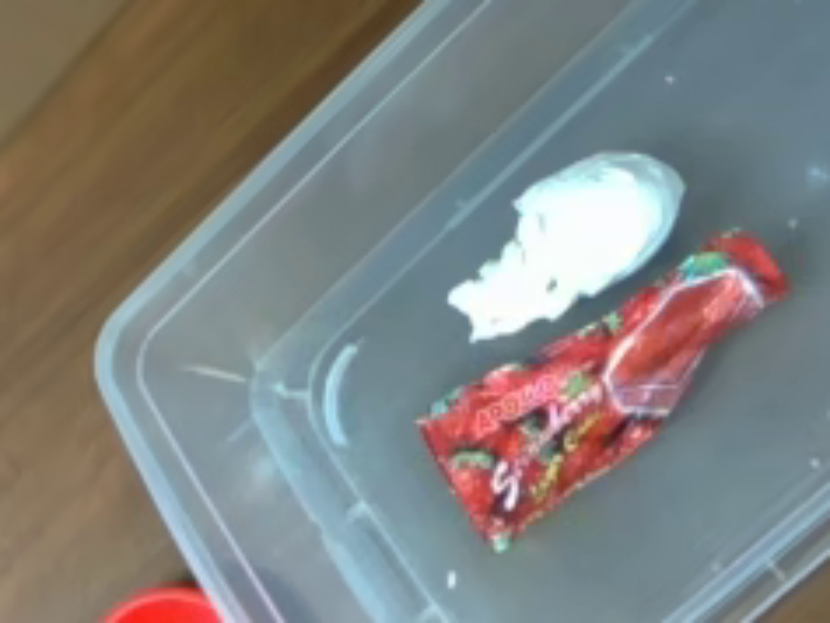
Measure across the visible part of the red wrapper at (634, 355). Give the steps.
Physical span ≈ 13.5 cm
Edges: (452, 488), (769, 257)
Apparent span = √((769 - 452)² + (488 - 257)²) = 392 px
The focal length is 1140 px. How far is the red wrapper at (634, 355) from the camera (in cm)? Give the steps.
Depth = focal length · physical span / apparent span = 1140 · 13.5 / 392 = 39.3 cm
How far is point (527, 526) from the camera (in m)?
0.39
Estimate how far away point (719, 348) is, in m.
0.39
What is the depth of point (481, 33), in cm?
37.4
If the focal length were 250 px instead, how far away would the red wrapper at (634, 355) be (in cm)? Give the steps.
Depth = focal length · physical span / apparent span = 250 · 13.5 / 392 = 8.6 cm
